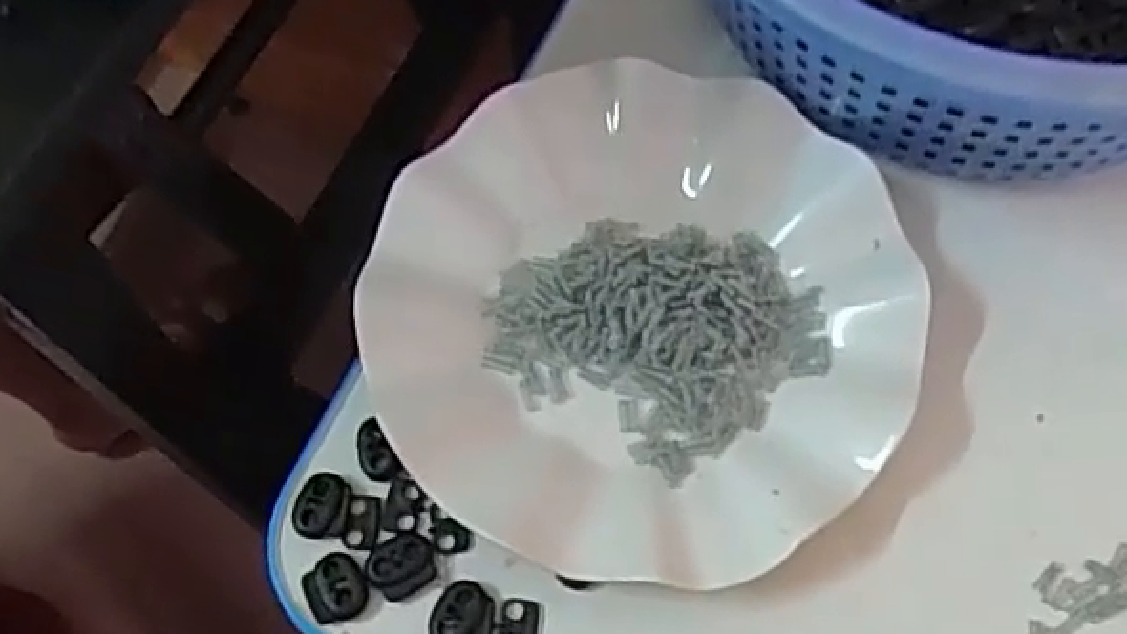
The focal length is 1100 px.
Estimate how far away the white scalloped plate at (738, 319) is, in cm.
37.1
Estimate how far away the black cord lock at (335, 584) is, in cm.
34.6
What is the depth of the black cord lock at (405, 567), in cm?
34.8
